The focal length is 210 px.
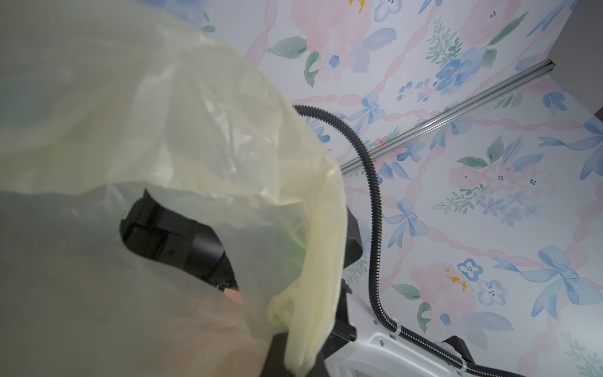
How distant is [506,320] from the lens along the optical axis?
61.7 cm

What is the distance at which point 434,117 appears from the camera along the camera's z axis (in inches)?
32.99

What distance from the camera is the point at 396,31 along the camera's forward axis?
0.511 metres

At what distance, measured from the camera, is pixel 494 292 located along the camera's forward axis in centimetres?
64.8

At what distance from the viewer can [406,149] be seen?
2.937ft

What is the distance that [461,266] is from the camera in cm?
70.4

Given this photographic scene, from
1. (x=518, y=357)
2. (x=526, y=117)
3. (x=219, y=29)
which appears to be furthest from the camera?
(x=526, y=117)

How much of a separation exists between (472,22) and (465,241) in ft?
1.987

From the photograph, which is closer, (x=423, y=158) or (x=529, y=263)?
(x=529, y=263)

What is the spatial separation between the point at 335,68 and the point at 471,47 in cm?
41.3

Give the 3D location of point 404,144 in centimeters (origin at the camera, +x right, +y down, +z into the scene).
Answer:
(46.0, -18.9, 89.9)

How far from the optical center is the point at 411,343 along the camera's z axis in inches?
9.42

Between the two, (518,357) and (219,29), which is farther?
(518,357)

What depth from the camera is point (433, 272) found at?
73.7 cm

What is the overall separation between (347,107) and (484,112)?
1.822 feet

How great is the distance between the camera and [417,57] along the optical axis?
0.590 meters

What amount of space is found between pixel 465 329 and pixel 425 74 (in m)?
0.750

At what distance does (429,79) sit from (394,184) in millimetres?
371

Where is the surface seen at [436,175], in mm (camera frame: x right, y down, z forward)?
(539, -61, 817)

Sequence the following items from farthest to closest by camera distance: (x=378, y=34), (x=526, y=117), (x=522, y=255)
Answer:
1. (x=526, y=117)
2. (x=522, y=255)
3. (x=378, y=34)

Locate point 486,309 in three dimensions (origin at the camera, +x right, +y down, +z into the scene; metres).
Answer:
(0.581, 0.336, 0.646)

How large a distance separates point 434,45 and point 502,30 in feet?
0.651

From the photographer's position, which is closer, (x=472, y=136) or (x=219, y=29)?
(x=219, y=29)
